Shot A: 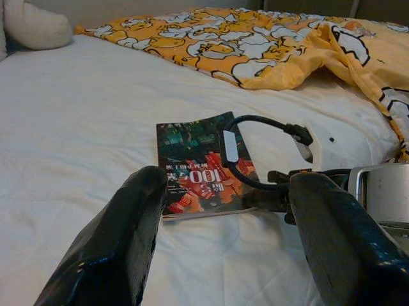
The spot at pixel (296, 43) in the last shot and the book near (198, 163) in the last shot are 65.8cm apart.
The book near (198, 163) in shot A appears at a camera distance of 40.0cm.
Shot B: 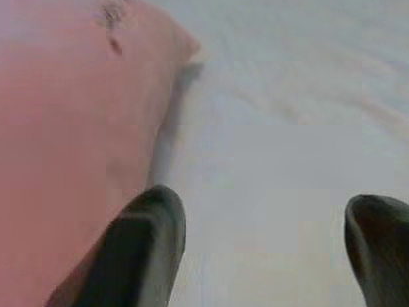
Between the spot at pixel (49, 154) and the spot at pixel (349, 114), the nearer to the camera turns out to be the spot at pixel (49, 154).
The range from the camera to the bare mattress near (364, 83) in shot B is 34.1cm.
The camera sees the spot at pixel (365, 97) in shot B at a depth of 32.5cm.
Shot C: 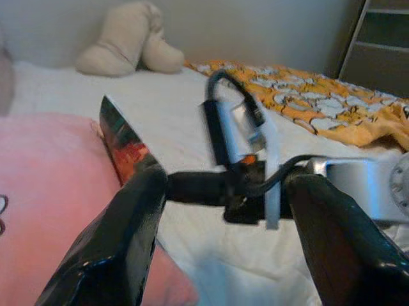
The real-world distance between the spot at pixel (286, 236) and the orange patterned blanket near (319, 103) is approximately 81.9cm.
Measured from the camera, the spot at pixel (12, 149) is 28.3cm away.
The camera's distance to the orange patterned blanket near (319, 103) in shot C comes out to 108.3cm.
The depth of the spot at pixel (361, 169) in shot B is 26.0cm.
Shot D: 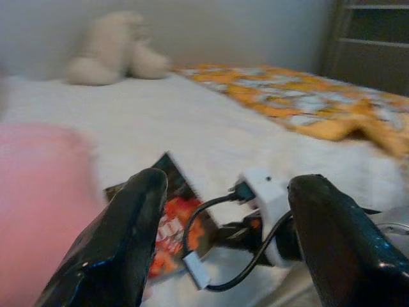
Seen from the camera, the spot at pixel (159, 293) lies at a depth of 33.9cm.
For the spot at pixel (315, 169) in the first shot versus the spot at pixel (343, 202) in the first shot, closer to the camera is the spot at pixel (343, 202) in the first shot.
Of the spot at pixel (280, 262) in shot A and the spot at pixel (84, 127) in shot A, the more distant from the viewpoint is the spot at pixel (84, 127) in shot A.
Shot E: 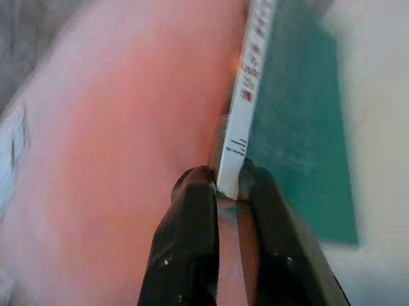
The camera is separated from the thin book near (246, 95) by 10.7cm.
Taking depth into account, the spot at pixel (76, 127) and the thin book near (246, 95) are 10.6cm apart.
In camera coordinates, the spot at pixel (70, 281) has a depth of 12.7cm.
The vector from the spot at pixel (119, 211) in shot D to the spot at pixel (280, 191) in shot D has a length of 25.7cm.
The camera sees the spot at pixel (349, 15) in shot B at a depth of 45.8cm.
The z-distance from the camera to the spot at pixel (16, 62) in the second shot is 21.8cm.
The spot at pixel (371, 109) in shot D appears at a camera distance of 80.4cm.
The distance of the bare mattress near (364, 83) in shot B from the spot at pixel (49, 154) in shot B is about 26.1cm.
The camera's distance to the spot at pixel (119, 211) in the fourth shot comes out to 7.1cm.
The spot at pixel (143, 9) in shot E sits 19.8cm from the camera.
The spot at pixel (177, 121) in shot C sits 76.3cm from the camera.
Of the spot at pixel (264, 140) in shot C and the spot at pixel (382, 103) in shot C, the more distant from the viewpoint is the spot at pixel (382, 103) in shot C.
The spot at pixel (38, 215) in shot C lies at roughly 21.9cm from the camera.
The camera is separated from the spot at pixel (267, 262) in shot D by 29.6cm.
